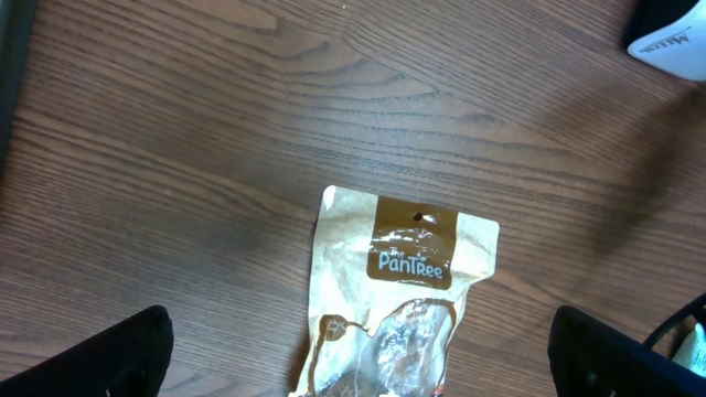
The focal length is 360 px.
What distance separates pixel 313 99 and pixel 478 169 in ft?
0.480

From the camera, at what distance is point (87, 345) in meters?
0.072

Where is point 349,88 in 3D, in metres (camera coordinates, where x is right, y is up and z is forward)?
(-0.004, 0.084, 0.272)

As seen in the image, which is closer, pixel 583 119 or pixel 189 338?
pixel 189 338

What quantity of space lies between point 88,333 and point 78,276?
47mm

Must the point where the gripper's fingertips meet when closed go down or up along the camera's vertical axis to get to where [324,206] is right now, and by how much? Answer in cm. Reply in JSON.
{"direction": "up", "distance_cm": 2.8}

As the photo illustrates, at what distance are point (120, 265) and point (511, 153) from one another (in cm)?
32.3

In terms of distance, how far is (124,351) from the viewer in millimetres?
78

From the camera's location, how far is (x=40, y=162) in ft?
0.811

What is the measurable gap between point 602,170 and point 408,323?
0.222 meters

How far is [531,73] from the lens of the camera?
293 mm

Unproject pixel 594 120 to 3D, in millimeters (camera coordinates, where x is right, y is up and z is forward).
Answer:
(209, 69, 309)

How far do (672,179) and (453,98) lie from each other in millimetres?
232

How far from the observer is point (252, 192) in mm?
274

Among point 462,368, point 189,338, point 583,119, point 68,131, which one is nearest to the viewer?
point 68,131

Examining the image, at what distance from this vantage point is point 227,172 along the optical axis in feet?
0.880

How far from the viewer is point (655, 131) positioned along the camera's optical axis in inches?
12.65

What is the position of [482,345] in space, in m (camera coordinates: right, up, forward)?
(0.119, -0.136, 0.331)

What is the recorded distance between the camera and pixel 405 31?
271 millimetres

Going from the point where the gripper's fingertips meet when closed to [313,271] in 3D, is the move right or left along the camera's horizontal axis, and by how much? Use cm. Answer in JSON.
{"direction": "left", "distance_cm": 3.1}

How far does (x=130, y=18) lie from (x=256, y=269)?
0.199m

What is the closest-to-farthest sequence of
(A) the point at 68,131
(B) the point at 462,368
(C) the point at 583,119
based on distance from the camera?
(A) the point at 68,131, (C) the point at 583,119, (B) the point at 462,368

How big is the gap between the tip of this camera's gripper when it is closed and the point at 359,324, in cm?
20.1

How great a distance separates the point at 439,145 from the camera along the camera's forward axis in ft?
0.955

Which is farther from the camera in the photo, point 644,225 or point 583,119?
point 644,225

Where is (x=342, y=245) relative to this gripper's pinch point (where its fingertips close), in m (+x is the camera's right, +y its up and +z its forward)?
(-0.009, -0.002, 0.190)
